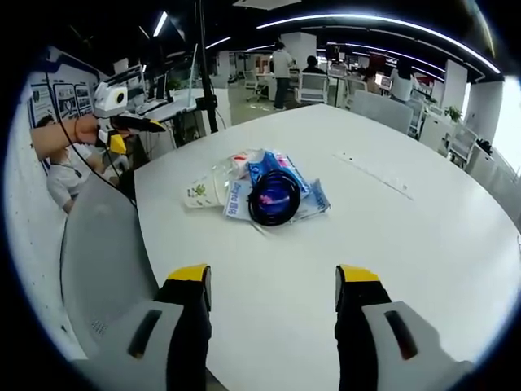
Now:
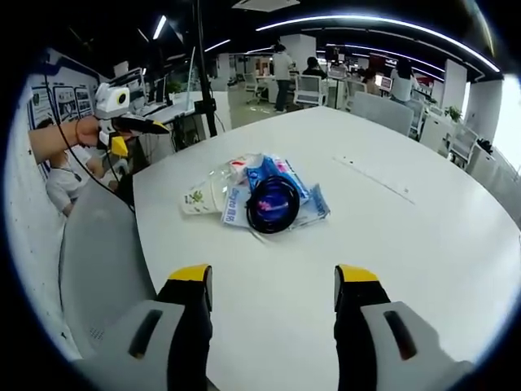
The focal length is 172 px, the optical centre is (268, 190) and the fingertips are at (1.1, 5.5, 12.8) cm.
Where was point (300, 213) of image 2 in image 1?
[300, 207]
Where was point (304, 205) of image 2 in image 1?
[305, 199]
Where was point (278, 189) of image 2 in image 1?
[279, 183]
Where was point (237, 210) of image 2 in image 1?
[239, 204]
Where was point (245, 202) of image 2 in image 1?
[247, 196]
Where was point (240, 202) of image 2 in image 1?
[242, 196]
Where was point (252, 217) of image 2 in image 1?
[254, 211]
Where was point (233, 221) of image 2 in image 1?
[235, 215]
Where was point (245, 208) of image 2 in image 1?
[247, 202]
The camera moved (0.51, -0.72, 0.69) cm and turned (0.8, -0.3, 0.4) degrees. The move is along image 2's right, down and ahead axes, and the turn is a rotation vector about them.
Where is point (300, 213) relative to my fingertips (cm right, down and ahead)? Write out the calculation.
In image 1: (300, 207)
Lens distortion: small
Without the rotation = (300, 207) rotated by (-0.8, 0.3, -0.4) degrees = (301, 209)
Shift in y = 209 - 213 = -4 px, too small to triangulate
Estimated depth ≈ 33.7 cm
Right of the camera = (x - centre x) * depth / focal length = (300 - 268) * 33.7 / 172 = 6.3 cm
Down from the camera = (y - centre y) * depth / focal length = (213 - 190) * 33.7 / 172 = 4.5 cm
From the fingertips = (right, down, depth) - fingertips = (6.3, 4.5, 33.7) - (1.1, 5.5, 12.8) = (5.2, -1.0, 20.9) cm
Between the fingers? no
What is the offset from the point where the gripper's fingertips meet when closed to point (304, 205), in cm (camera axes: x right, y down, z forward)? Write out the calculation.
In image 1: (305, 199)
Lens distortion: small
Without the rotation = (305, 199) rotated by (-0.8, 0.3, -0.4) degrees = (306, 201)
Shift in y = 201 - 205 = -4 px, too small to triangulate
Estimated depth ≈ 35.3 cm
Right of the camera = (x - centre x) * depth / focal length = (304 - 268) * 35.3 / 172 = 7.4 cm
Down from the camera = (y - centre y) * depth / focal length = (205 - 190) * 35.3 / 172 = 3.1 cm
From the fingertips = (right, down, depth) - fingertips = (7.4, 3.1, 35.3) - (1.1, 5.5, 12.8) = (6.3, -2.4, 22.5) cm
Between the fingers? no
